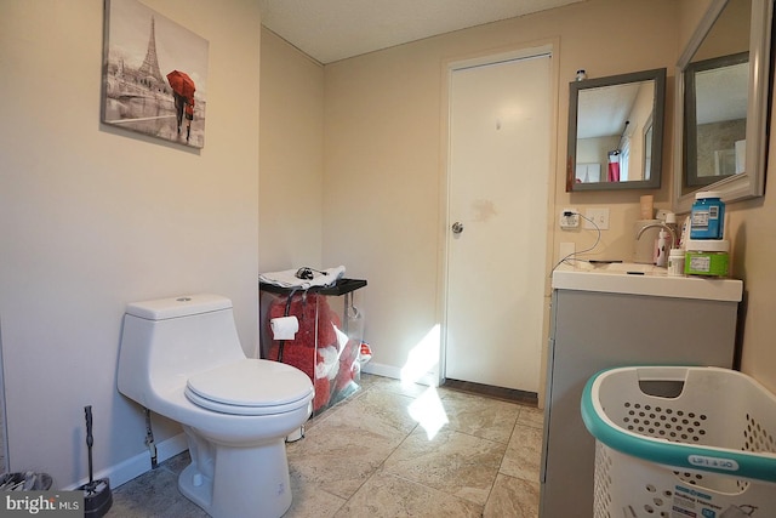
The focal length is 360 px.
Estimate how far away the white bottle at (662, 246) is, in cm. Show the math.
Opposite edges: (666, 231), (659, 266)
Actual size ~ 15.5 cm
Apparent size = sqrt((666 - 659)**2 + (266 - 231)**2) = 36 px
Distance from the camera = focal length * actual size / apparent size = 360 * 15.5 / 36 = 155.0 cm
